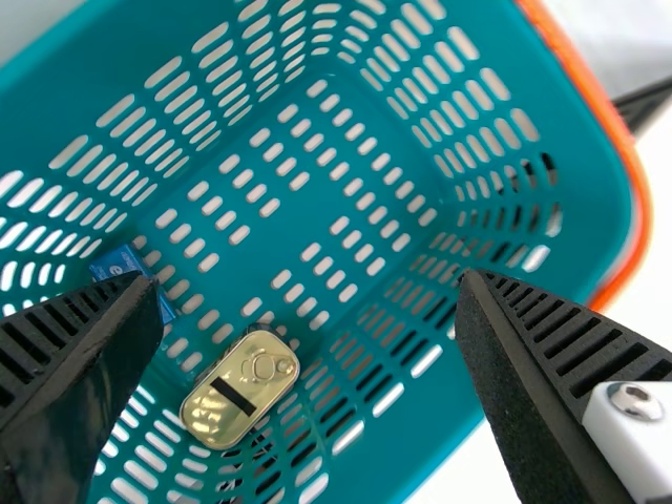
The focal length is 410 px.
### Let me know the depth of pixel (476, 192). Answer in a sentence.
Pixel (476, 192) is at a depth of 32.9 centimetres.

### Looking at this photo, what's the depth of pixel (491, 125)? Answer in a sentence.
The range from the camera to pixel (491, 125) is 26.5 centimetres.

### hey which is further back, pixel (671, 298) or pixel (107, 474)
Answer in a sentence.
Out of pixel (671, 298) and pixel (107, 474), the one further from the camera is pixel (671, 298).

